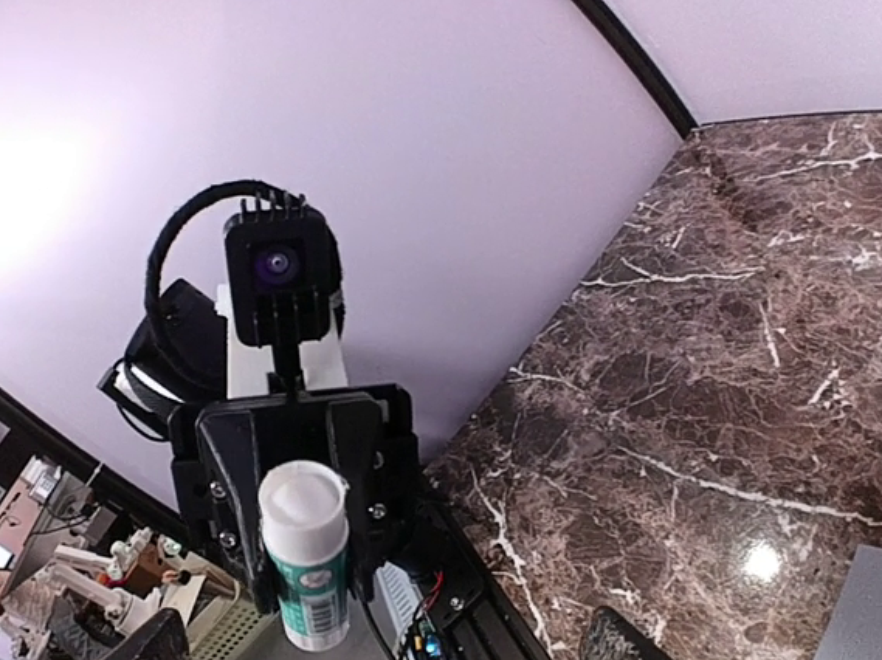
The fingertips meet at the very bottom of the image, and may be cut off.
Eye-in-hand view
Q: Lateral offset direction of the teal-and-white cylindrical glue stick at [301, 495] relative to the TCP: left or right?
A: left
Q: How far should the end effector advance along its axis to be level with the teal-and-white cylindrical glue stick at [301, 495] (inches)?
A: 1.6
